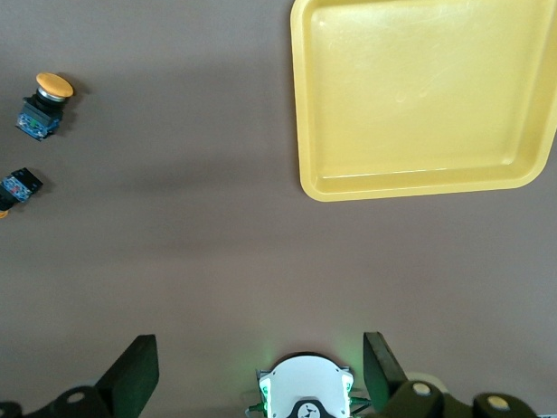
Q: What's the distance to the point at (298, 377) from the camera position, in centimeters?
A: 64.0 centimeters
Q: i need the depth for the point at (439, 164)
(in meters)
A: 0.494 meters
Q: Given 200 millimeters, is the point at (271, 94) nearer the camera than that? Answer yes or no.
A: No
